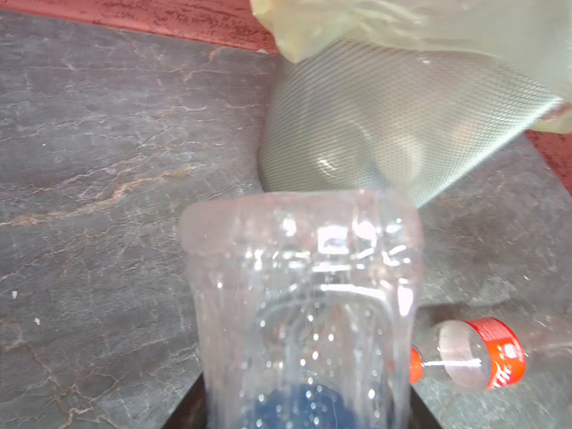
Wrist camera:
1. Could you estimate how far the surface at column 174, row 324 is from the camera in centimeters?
26.4 cm
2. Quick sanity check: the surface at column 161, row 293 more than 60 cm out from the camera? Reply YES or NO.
NO
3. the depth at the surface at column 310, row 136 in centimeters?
26.3 cm
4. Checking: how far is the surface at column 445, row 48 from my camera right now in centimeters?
14.5 cm
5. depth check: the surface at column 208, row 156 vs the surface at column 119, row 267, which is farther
the surface at column 208, row 156
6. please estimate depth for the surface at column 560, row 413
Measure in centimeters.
31.9 cm
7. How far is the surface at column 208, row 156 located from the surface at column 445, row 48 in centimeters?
28.4 cm
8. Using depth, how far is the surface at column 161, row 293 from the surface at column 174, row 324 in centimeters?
3.0 cm
